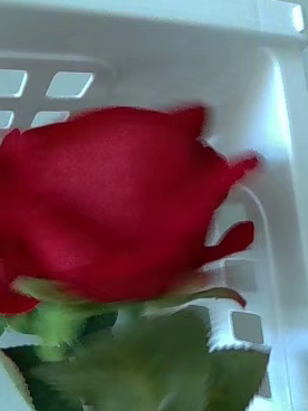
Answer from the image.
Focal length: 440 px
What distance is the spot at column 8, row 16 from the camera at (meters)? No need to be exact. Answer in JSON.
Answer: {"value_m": 0.13}
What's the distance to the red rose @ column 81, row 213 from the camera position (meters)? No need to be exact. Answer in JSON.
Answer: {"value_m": 0.13}
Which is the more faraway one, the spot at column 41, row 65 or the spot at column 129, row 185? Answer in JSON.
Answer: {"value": "spot at column 41, row 65"}
